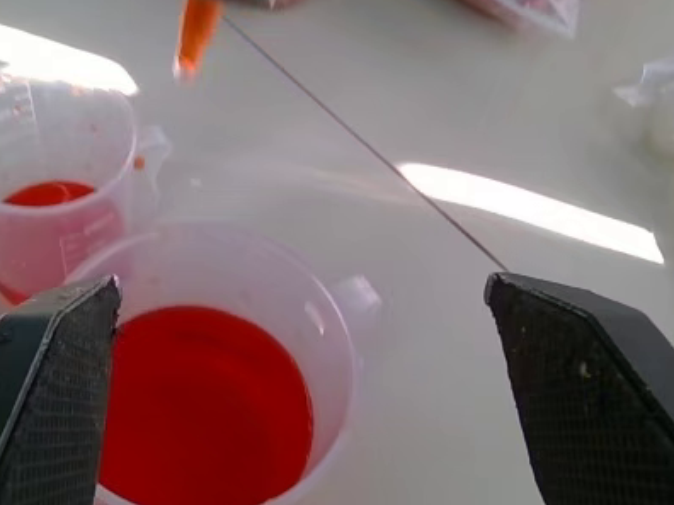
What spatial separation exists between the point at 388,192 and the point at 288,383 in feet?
0.570

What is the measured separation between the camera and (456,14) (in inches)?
19.86

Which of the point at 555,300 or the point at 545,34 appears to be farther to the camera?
the point at 545,34

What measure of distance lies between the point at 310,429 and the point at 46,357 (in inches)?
6.98

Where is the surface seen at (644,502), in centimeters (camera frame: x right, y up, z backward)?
(2.9, -2.4, -6.8)

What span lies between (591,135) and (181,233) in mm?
335

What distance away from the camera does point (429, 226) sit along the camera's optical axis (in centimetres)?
38.5

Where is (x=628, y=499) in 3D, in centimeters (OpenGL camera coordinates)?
(2.9, -2.5, -7.0)

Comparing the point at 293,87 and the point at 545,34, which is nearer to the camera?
the point at 293,87

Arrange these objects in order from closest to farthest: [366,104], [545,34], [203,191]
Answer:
[203,191] → [366,104] → [545,34]

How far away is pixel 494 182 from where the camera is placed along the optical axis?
0.418 meters

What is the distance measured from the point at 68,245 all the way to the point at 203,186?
11.4cm

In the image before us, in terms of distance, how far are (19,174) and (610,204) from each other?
1.109ft

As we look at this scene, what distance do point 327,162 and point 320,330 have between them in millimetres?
181

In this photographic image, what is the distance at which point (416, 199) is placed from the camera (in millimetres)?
395

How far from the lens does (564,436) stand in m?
0.083

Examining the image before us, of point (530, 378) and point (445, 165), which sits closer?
point (530, 378)

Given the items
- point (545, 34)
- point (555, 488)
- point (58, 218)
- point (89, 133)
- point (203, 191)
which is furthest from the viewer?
point (545, 34)

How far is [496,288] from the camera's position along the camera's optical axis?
0.344ft

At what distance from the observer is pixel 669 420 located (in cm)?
6.6

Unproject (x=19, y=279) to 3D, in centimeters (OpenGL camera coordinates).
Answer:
(-13.3, -1.1, -26.8)

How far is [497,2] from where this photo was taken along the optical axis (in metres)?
0.485

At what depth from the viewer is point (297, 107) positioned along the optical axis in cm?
41.2
